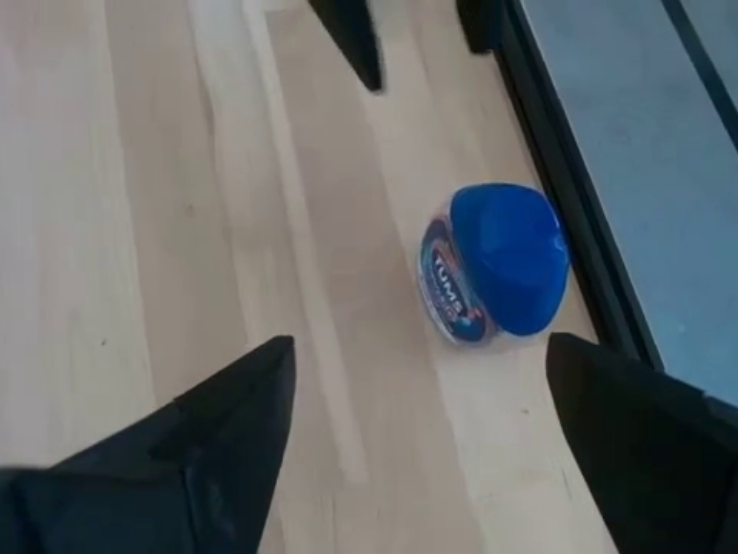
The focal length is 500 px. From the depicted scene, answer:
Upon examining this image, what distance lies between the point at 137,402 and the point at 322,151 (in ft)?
0.56

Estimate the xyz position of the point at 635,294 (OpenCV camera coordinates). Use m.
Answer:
(0.160, 0.011, 0.291)

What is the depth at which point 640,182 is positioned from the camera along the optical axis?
1277mm

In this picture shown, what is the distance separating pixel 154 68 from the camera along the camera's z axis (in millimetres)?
298

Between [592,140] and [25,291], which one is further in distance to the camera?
[592,140]

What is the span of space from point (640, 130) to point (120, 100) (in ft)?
4.59

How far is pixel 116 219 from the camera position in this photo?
0.882ft

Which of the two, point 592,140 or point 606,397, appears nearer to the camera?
point 606,397

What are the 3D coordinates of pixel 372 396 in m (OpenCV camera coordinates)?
(0.002, 0.063, 0.262)

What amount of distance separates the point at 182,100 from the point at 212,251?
9.7cm

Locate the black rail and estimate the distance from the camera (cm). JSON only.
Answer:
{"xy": [565, 170], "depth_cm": 31.1}

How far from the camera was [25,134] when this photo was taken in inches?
10.83

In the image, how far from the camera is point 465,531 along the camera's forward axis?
248 millimetres

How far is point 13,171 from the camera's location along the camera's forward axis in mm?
268

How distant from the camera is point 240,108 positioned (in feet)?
0.98

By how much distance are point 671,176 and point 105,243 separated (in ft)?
4.68

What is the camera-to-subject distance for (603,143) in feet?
4.25

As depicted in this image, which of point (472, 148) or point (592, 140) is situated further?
point (592, 140)
